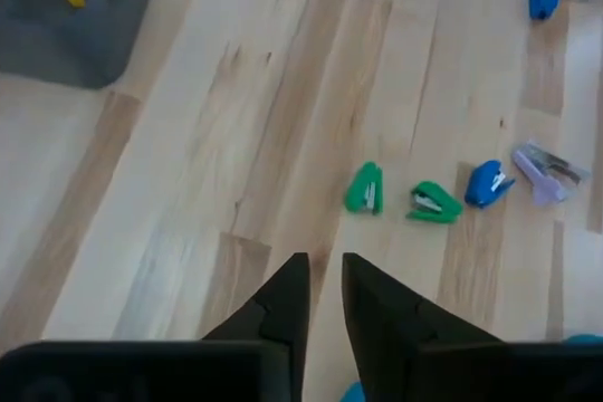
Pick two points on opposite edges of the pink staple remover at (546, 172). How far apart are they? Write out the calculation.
Real size ≈ 3.9 cm
Edge pixels: (534, 198), (555, 156)
Size in the image = √((555 - 534)² + (198 - 156)²) = 47 px
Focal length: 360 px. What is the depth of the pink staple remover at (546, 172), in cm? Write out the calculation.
Distance = focal length × real size / size in the image = 360 × 3.9 / 47 = 29.9 cm
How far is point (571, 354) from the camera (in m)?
0.035
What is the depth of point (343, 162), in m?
0.296
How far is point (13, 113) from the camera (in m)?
0.277
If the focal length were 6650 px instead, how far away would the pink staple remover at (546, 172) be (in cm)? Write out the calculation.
Distance = focal length × real size / size in the image = 6650 × 3.9 / 47 = 551.8 cm
